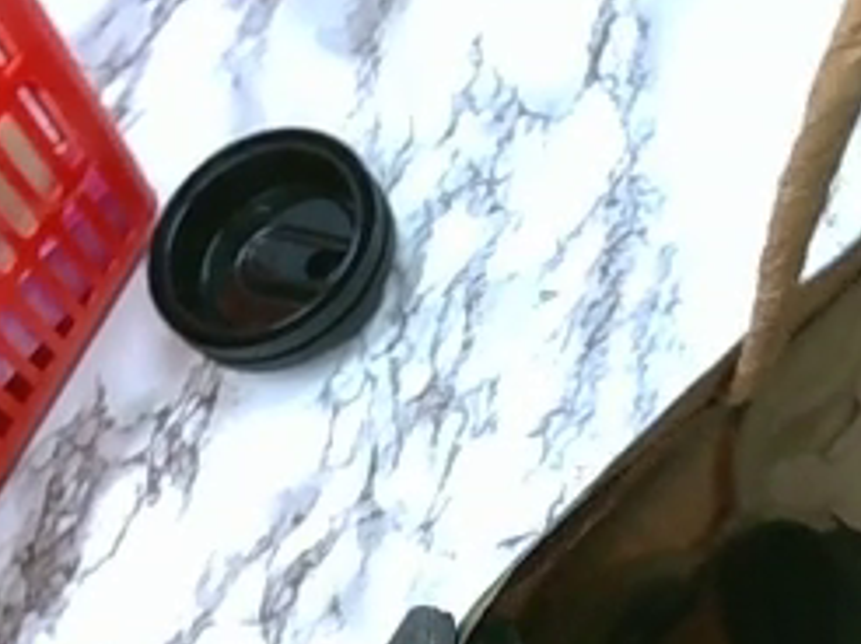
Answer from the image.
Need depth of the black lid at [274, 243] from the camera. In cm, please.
50.2

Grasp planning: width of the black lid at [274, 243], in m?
0.090

